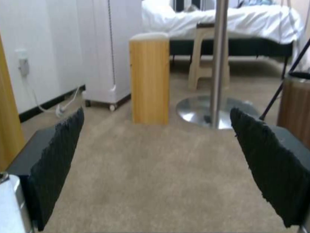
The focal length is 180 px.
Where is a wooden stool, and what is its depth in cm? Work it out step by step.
Pixel: (149, 76)
Edge pixels: (131, 79), (169, 78)
Size in pixels = sqrt((169 - 131)**2 + (79 - 78)**2) = 38 px
Physical size ~ 23.7 cm
Depth = focal length * physical size / size in pixels = 180 * 23.7 / 38 = 112.3 cm
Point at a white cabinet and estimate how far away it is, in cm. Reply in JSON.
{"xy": [108, 37], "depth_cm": 125.0}
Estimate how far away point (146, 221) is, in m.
0.576
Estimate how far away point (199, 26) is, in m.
1.732
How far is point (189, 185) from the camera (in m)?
0.699
